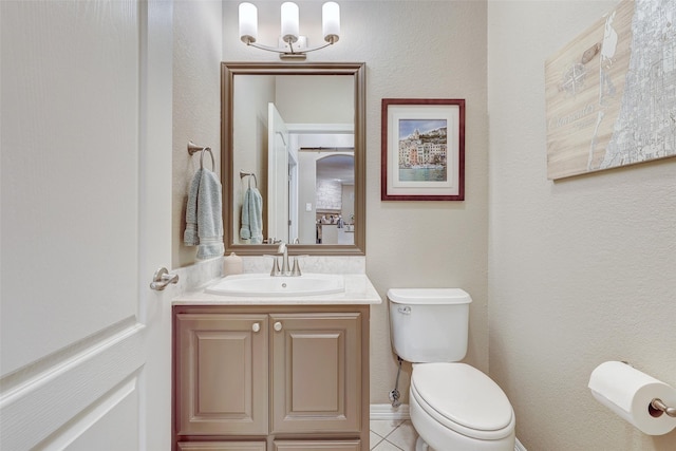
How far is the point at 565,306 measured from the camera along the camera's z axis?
121cm

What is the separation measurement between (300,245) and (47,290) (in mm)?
1322

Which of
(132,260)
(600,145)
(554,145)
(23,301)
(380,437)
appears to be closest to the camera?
(23,301)

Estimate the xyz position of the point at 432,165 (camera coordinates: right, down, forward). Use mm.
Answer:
(546, -348, 1831)

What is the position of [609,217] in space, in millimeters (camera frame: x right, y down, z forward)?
(876, -27, 1021)

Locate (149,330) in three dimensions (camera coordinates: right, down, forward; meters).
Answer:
(-0.51, 0.28, 0.85)

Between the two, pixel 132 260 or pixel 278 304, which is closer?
pixel 132 260

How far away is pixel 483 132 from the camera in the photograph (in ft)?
6.03

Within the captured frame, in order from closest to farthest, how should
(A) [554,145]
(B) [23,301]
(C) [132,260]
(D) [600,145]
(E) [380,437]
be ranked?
1. (B) [23,301]
2. (C) [132,260]
3. (D) [600,145]
4. (A) [554,145]
5. (E) [380,437]

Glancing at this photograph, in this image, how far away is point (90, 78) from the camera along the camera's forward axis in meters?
0.63

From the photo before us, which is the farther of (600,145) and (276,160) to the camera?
(276,160)

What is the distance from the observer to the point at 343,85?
182 cm

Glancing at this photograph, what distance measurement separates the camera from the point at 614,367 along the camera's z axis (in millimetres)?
890

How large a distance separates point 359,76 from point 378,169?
54 centimetres

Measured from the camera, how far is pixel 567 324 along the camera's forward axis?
120 centimetres

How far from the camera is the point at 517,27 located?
1537 mm

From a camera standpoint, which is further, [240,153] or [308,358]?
[240,153]

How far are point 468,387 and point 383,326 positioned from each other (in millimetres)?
595

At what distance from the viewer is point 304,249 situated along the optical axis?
1.82 metres

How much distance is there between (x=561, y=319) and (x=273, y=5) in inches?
84.1

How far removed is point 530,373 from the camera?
141 cm

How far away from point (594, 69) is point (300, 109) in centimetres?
133

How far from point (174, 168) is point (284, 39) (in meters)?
0.95
